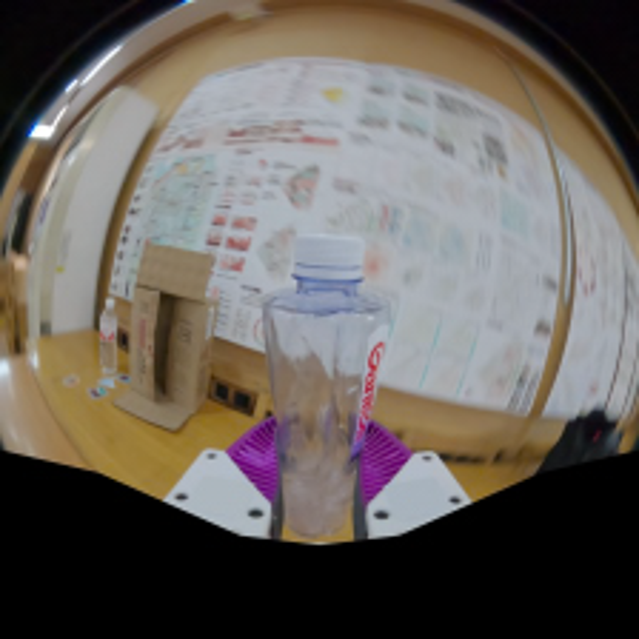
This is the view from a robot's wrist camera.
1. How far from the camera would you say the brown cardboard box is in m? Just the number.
0.552
